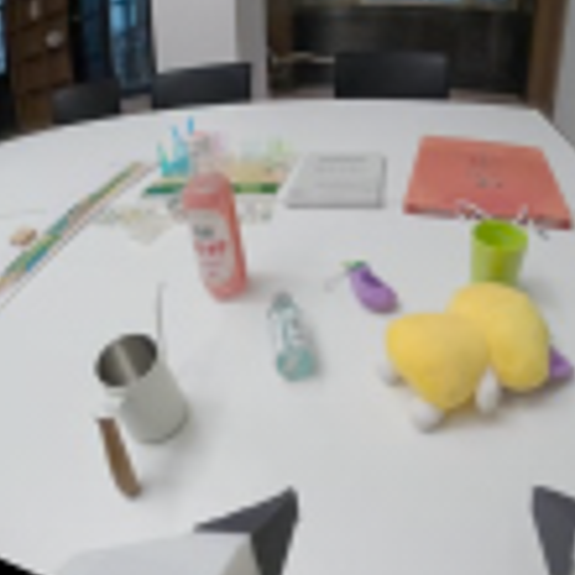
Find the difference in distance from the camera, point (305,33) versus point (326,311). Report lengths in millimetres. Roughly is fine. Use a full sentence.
Seen from the camera, point (305,33) lies further off than point (326,311) by about 3891 millimeters.
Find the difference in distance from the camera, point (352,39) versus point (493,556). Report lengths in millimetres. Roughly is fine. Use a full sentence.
Seen from the camera, point (352,39) lies further off than point (493,556) by about 4079 millimeters.
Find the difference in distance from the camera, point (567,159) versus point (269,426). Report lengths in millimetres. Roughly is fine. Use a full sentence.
Seen from the camera, point (567,159) lies further off than point (269,426) by about 457 millimeters.
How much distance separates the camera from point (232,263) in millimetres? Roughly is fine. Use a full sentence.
Point (232,263) sits 583 millimeters from the camera.
